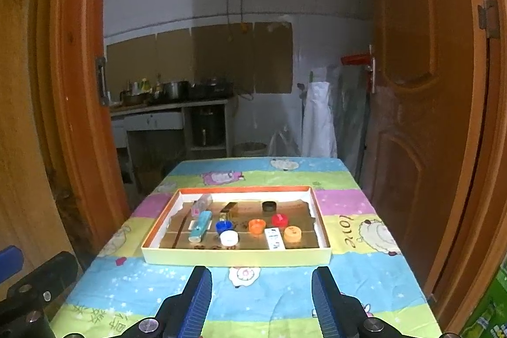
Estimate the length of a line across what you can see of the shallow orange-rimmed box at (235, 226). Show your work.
Physical size ≈ 31.4 cm
Endpoints: (152, 227), (324, 226)
Size in pixels = √((324 - 152)² + (227 - 226)²) = 172 px
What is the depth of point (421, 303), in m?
0.318
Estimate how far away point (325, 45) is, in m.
2.089
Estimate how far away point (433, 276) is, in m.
0.703
